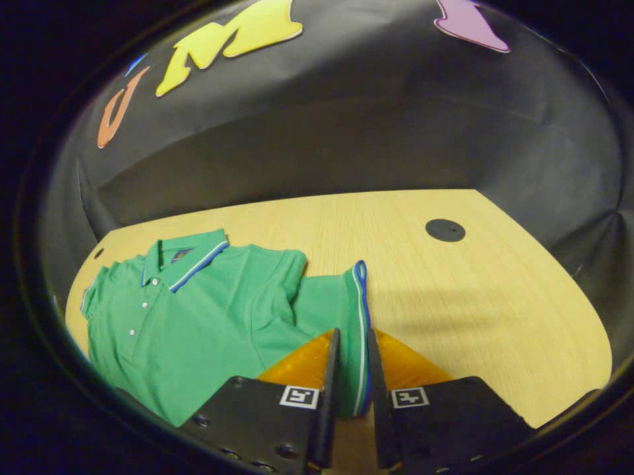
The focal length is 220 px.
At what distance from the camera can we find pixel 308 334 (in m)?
0.15

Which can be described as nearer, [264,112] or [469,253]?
[469,253]

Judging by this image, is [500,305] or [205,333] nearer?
[500,305]

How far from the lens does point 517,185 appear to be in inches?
9.91

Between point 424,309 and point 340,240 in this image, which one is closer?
point 424,309

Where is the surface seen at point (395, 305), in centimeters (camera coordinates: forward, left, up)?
(15.5, -6.3, -6.3)

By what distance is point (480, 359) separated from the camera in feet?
0.30

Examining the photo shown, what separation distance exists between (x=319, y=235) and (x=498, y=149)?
0.37 m

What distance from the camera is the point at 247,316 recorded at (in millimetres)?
169

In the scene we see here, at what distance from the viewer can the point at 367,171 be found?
336 mm

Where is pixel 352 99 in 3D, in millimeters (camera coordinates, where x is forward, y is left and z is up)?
(252, -42, 240)

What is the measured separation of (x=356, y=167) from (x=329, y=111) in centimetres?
11.9

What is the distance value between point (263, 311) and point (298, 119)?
0.30m

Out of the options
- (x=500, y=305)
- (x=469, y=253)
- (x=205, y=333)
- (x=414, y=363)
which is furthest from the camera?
(x=469, y=253)

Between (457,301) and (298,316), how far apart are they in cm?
13.8

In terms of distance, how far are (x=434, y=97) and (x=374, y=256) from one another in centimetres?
30.2

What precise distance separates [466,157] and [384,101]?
185mm

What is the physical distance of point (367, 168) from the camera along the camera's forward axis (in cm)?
33.3

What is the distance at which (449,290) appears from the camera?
15.3 centimetres

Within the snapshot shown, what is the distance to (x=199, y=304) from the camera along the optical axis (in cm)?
18.0

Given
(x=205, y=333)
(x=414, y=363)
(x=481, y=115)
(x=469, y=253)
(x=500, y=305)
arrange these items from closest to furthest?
1. (x=414, y=363)
2. (x=500, y=305)
3. (x=205, y=333)
4. (x=469, y=253)
5. (x=481, y=115)

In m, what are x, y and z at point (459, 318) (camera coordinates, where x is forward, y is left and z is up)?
(0.128, -0.111, -0.074)

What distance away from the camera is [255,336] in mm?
149
